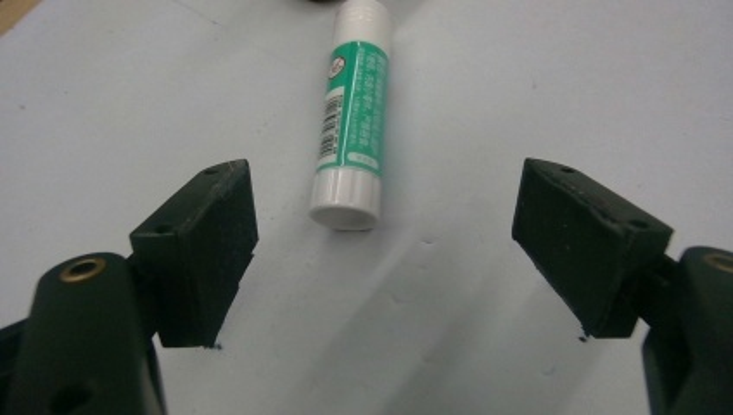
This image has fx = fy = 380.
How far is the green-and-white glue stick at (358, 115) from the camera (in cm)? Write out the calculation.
True size ≈ 2.3 cm
Endpoints: (323, 113), (384, 117)
Size in the image = √((384 - 323)² + (117 - 113)²) = 61 px
Depth = focal length × true size / size in the image = 380 × 2.3 / 61 = 14.3 cm
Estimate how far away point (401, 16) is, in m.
0.183
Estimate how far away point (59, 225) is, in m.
0.181
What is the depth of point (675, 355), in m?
0.064
